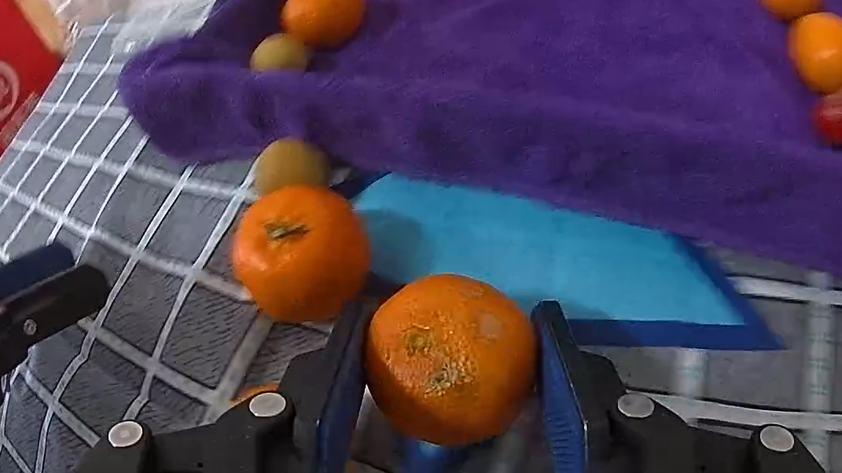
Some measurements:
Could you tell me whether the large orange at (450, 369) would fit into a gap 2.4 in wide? yep
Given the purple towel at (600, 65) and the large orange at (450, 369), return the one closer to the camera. large orange
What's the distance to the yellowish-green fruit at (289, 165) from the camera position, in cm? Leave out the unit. 15.9
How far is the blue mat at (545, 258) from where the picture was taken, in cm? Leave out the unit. 14.2
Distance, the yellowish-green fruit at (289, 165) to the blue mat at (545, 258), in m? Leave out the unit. 0.090
